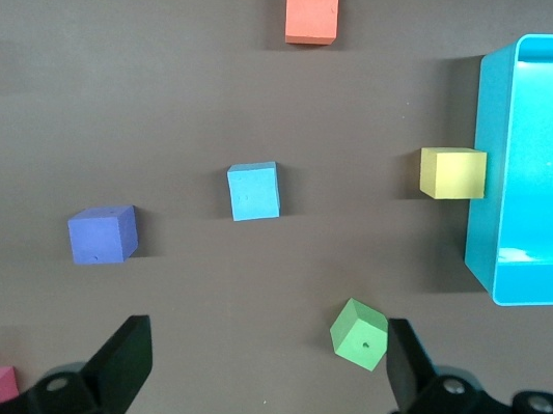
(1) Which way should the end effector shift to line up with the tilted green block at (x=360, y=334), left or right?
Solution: right
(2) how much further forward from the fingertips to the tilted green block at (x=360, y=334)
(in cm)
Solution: 35
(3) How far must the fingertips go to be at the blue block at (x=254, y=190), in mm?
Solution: 336
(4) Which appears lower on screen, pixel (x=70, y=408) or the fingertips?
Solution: pixel (x=70, y=408)
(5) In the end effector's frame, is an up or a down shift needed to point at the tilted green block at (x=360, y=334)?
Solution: down
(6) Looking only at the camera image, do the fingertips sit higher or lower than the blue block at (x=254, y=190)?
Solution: lower
